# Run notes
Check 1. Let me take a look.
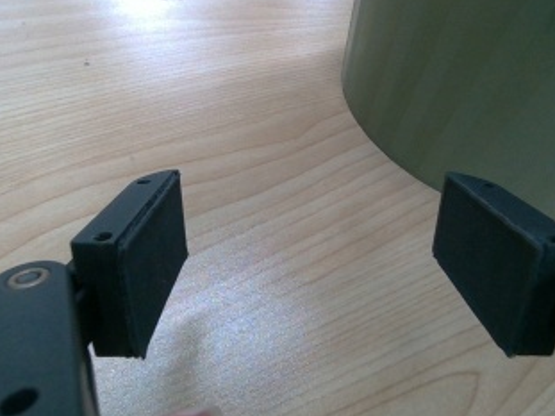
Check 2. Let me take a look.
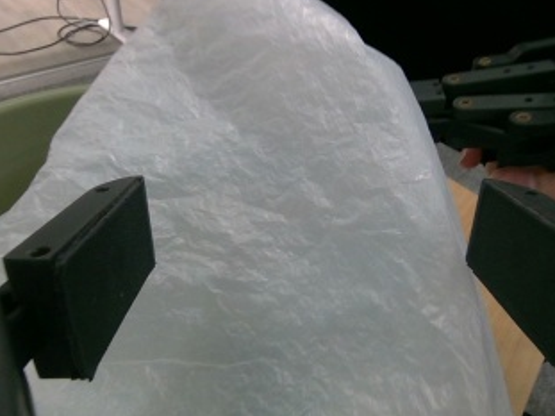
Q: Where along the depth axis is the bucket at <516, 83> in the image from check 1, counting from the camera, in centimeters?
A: 12 centimetres
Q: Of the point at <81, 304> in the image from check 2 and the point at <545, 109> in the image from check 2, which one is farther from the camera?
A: The point at <545, 109> in the image from check 2
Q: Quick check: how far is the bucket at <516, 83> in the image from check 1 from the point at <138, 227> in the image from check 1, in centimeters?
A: 12 centimetres
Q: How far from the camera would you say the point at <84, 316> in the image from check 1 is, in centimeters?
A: 7 centimetres
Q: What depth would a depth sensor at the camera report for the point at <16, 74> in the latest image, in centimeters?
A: 163 centimetres
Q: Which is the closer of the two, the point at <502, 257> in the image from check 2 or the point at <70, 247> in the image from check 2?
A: The point at <70, 247> in the image from check 2
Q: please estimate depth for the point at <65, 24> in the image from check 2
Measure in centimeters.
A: 196 centimetres
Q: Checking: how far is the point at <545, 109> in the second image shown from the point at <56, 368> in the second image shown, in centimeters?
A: 17 centimetres
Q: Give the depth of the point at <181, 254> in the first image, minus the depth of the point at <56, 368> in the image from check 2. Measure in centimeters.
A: 4 centimetres
